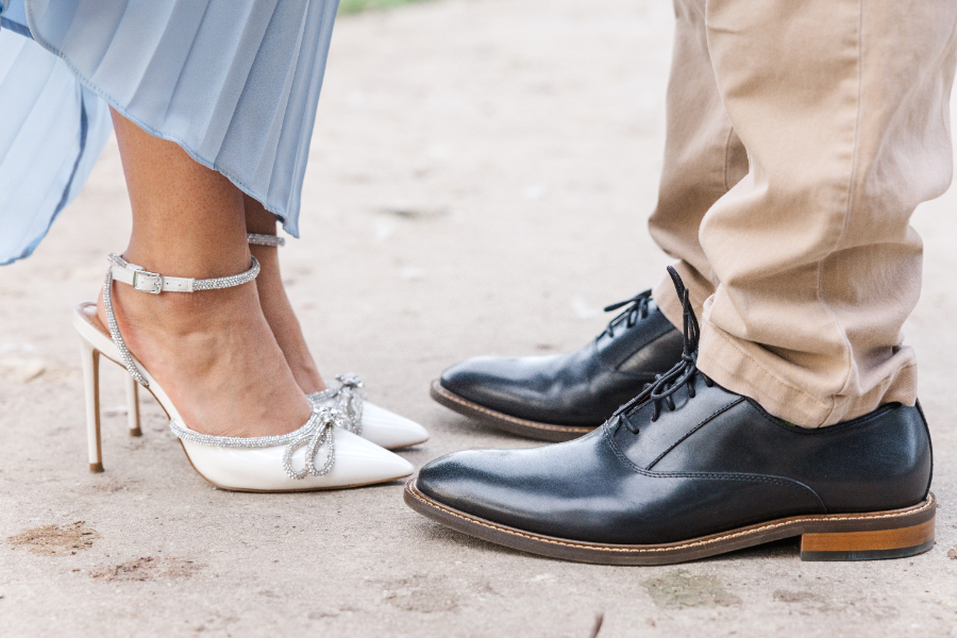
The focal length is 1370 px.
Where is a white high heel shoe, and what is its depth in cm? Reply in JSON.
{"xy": [227, 450], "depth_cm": 83.3}
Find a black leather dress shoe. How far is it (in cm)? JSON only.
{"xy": [694, 482], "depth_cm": 75.2}
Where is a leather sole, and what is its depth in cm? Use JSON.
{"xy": [812, 536], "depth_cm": 75.3}
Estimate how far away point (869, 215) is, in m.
0.69
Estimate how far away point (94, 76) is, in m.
0.76
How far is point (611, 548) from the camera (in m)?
0.75
